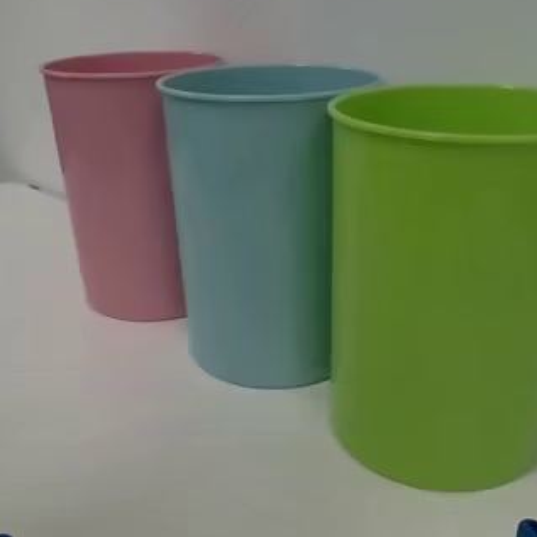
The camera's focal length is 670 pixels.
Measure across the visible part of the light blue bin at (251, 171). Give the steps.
True size ≈ 26.4 cm
Edges: (268, 65), (268, 387)
Size in pixels = 387 - 65 = 322 px
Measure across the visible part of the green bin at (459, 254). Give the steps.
True size ≈ 25.9 cm
Edges: (478, 87), (478, 488)
Size in pixels = 488 - 87 = 401 px
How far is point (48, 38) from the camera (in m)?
0.812
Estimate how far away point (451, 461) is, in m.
0.413
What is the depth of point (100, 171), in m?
0.553
